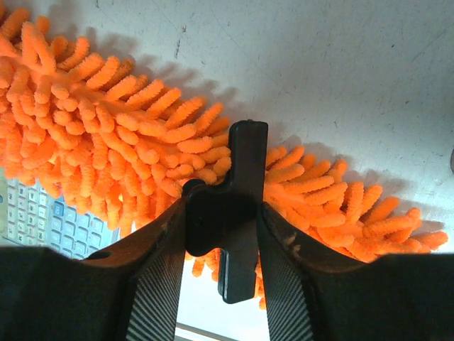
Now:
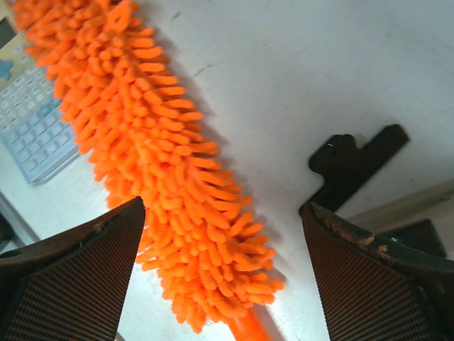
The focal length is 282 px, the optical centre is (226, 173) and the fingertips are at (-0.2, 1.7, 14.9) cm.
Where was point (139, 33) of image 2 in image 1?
[74, 56]
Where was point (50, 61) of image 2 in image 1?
[14, 170]
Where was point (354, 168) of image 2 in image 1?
out of view
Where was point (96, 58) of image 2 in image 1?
[55, 128]
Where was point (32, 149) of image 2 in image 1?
[79, 251]
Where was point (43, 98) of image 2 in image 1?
[46, 198]
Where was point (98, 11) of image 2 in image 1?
[10, 67]
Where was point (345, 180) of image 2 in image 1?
out of view
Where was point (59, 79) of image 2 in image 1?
[40, 180]
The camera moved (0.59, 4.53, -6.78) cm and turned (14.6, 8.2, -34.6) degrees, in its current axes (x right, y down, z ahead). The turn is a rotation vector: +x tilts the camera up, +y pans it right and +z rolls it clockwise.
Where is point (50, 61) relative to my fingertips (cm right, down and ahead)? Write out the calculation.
Same point in image 1: (14, 170)
Lens distortion: small
Without the rotation = (14, 170) rotated by (-14.6, -8.2, 34.6) degrees = (-24, 97)
Disparity in x = -24 - 50 = -74 px
Pixels from centre = -24 - 226 = -250 px
Depth = (focal length * move right - pixels from centre * move ahead) / disparity = (282 * 0.59 - (-250) * (-6.78)) / (-74) = (166.38 - 1695) / (-74) = -1528.62 / (-74) = 20.7 cm
Right of the camera: about -13.1 cm
Down from the camera: about -8.3 cm
From the fingertips = (right, down, depth) - fingertips = (-13.1, -8.3, 20.7) - (-0.2, 1.7, 14.9) = (-12.9, -10.0, 5.8) cm
Would closing now pinch that exact spot? no
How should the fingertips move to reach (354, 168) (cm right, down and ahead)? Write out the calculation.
Same point in image 1: out of view, so can't triangulate
Estimated depth: about 21.3 cm
Right of the camera = (x - centre x) * depth / focal length = (354 - 226) * 21.3 / 282 = 9.7 cm
Down from the camera = (y - centre y) * depth / focal length = (168 - 173) * 21.3 / 282 = -0.4 cm
From the fingertips = (right, down, depth) - fingertips = (9.7, -0.4, 21.3) - (-0.2, 1.7, 14.9) = (9.9, -2.1, 6.4) cm
Would closing now pinch that exact spot? no
